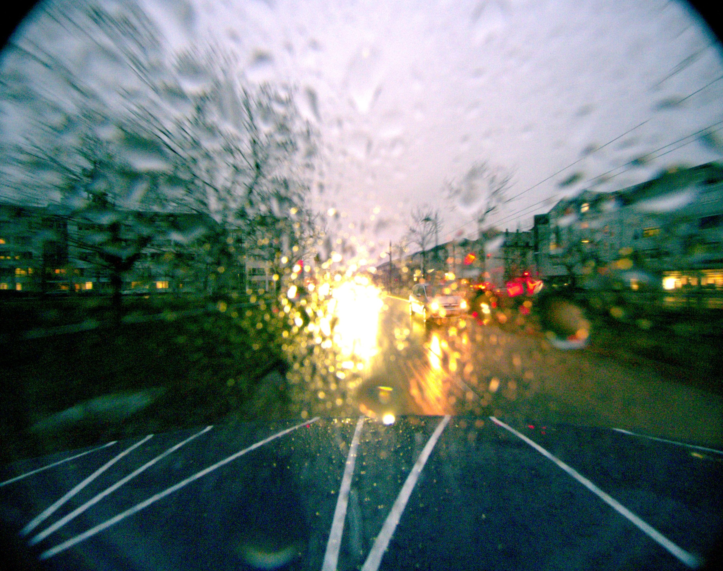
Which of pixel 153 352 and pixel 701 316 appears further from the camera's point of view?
pixel 701 316

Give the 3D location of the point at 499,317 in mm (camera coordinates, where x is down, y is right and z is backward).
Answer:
(1184, 5647, -10491)

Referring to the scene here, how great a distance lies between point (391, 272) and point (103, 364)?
33929 millimetres

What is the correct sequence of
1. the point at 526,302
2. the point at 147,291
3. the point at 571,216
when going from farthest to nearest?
the point at 147,291 → the point at 571,216 → the point at 526,302

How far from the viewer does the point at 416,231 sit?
21.4 m

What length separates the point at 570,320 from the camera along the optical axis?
974cm

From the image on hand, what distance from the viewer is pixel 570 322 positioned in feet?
31.2

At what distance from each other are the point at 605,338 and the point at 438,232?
16.0 meters

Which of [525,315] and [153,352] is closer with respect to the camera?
[153,352]

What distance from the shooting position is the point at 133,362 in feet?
17.5

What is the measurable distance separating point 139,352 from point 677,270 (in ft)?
186

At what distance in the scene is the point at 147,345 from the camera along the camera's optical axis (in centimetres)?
669

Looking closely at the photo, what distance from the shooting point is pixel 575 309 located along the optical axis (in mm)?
13880

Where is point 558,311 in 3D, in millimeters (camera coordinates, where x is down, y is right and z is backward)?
(1164, 9877, -12821)

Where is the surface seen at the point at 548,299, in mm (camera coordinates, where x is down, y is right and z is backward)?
(895, 15622, -21325)

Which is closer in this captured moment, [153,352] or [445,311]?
[153,352]

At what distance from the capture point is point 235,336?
25.6 feet

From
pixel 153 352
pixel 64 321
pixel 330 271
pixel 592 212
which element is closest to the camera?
pixel 153 352

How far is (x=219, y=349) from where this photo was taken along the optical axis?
643cm

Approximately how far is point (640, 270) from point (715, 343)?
47.5m

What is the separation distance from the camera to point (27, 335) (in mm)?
8552

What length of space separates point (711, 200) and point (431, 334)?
4782 centimetres

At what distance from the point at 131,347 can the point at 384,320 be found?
29.1ft
